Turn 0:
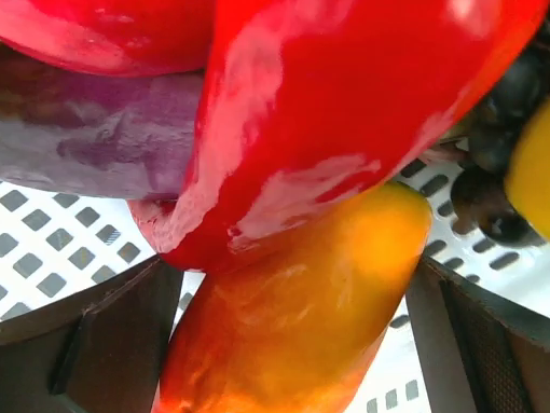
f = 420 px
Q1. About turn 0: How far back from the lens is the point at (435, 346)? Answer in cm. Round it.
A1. 11 cm.

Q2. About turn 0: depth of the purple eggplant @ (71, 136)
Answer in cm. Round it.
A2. 12 cm.

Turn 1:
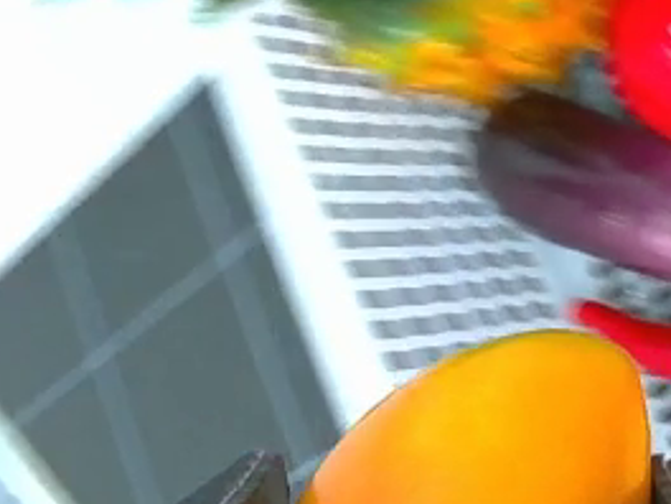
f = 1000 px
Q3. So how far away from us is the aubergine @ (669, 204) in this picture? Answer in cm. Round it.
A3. 29 cm.

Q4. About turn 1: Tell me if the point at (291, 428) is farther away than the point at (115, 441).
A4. No.

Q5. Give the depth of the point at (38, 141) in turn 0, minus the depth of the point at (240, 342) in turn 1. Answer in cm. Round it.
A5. -35 cm.

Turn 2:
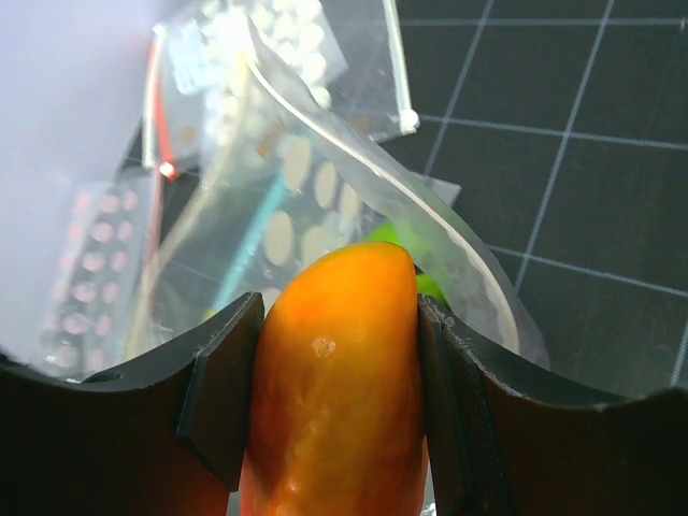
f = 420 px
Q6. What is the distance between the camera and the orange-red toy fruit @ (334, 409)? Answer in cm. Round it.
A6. 10 cm.

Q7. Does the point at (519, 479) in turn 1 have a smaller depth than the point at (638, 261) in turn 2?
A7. Yes.

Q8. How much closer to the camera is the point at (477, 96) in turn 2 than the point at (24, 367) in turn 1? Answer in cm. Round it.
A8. 18 cm.

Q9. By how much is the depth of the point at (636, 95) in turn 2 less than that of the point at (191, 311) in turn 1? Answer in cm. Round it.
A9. 16 cm.

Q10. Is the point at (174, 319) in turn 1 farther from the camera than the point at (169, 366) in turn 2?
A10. Yes.

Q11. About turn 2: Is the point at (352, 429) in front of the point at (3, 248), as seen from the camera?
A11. Yes.

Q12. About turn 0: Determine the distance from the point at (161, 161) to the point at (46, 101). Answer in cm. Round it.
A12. 3 cm.

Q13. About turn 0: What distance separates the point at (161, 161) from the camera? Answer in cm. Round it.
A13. 11 cm.

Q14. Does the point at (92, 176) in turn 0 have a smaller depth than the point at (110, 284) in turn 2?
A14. Yes.

